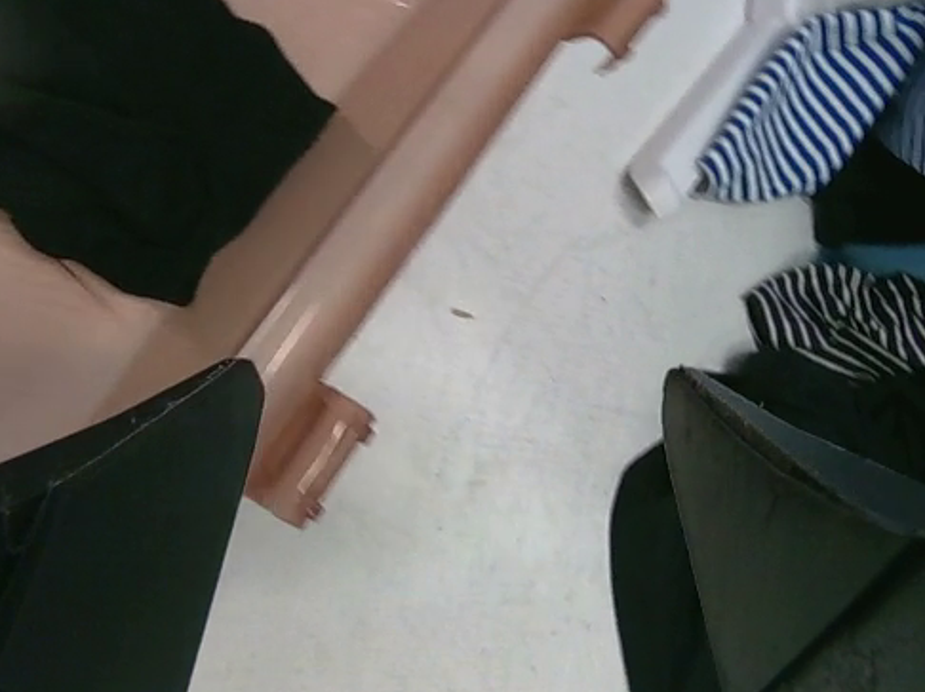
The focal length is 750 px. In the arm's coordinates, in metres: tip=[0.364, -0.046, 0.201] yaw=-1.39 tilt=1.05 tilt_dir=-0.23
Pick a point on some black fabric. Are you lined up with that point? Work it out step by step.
Black fabric: at (75, 88)
Spot straight below the gripper: (316, 363)
Gap right in the picture ≈ -0.057 m
Gap up in the picture ≈ 0.087 m
Picture right, in the arm's axes = (cos(yaw), sin(yaw)) = (cos(-1.39), sin(-1.39)) = (0.180, -0.984)
Picture up, in the arm's axes = (-sin(yaw), cos(yaw)) = (0.984, 0.180)
Move = gap right × picture right + gap up × picture up = -0.057 × (0.180, -0.984) + 0.087 × (0.984, 0.180) = (0.075, 0.072) m
Target = tip + move = (0.364, -0.046) + (0.075, 0.072) = (0.439, 0.026) m
Length of the move = √(0.075² + 0.072²) = 0.104 m
Lined up (within 0.02 m)? 0.104 ≥ 0.02, so no
